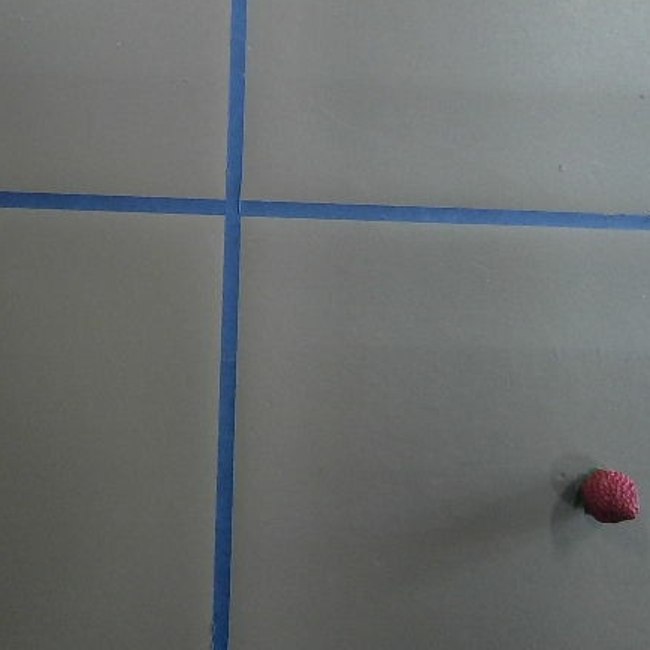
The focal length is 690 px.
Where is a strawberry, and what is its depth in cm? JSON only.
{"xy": [608, 492], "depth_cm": 40.1}
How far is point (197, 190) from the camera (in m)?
0.429
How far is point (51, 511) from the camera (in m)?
0.415
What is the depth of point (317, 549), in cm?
41.9
